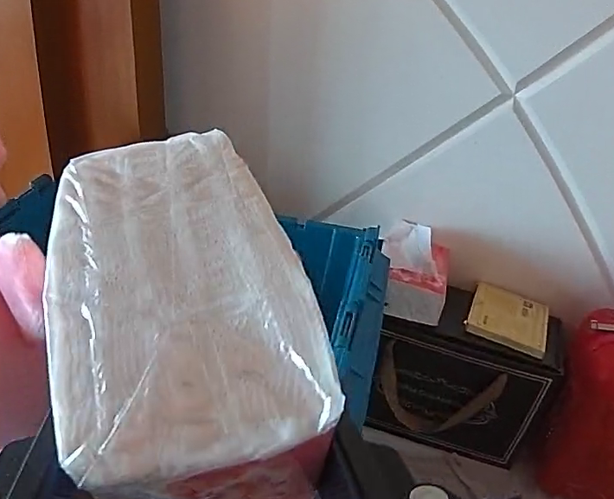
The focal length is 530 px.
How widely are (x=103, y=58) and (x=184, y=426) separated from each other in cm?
62.2

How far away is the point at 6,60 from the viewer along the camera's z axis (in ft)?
1.894

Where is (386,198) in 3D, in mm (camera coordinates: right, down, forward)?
(104, -65, 683)

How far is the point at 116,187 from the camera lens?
119 millimetres

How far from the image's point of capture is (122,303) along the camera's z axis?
0.096 m

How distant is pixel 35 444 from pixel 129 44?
58.6 cm

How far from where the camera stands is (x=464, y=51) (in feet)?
1.839

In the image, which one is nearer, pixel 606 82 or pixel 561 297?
pixel 606 82

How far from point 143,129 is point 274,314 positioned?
60.0 cm

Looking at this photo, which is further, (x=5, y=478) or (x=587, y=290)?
(x=587, y=290)

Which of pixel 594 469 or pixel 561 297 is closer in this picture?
pixel 594 469

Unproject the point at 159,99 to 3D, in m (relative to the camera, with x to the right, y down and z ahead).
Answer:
(-0.185, -0.195, 0.650)

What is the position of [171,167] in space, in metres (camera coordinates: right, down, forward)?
(-0.032, -0.020, 0.125)

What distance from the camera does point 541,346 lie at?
22.99 inches

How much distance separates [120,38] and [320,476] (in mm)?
600

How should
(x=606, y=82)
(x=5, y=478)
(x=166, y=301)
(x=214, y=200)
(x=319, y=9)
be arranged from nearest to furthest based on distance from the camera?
(x=5, y=478)
(x=166, y=301)
(x=214, y=200)
(x=606, y=82)
(x=319, y=9)

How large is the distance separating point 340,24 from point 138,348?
58.3cm

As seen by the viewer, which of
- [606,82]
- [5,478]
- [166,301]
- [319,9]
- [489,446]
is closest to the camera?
[5,478]

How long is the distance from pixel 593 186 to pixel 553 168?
5.6 centimetres

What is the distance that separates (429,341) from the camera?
0.603 m

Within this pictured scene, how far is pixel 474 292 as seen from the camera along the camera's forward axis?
667mm

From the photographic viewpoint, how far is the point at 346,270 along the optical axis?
1.843 ft

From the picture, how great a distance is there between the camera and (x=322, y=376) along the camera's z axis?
0.289 ft
